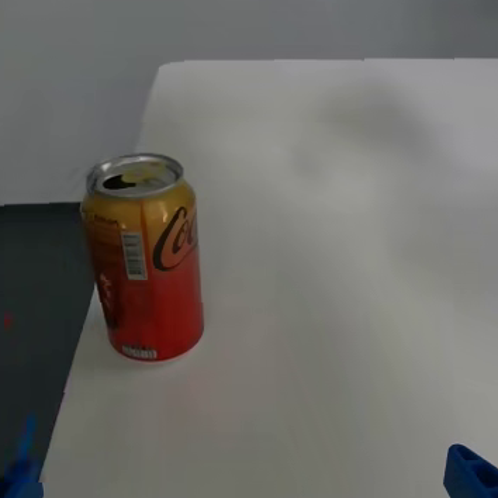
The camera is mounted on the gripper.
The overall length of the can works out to 13 cm.
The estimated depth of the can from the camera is 29 cm.
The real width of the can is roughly 6 cm.
